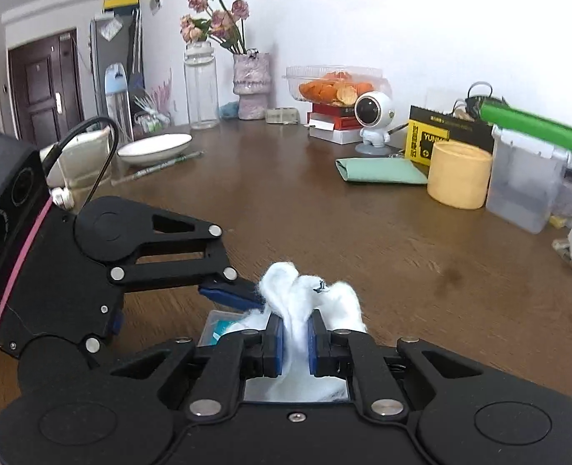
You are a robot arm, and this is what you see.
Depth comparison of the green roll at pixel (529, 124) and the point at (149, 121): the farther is the point at (149, 121).
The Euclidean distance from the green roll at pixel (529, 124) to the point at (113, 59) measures 335.6 centimeters.
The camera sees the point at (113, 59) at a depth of 241.2 centimeters.
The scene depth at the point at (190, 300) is 23.9 centimeters.
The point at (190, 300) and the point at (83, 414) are 20.0 centimeters apart.
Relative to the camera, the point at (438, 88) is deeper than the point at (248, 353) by 42.2 centimeters.
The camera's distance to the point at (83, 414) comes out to 4.3 centimeters.
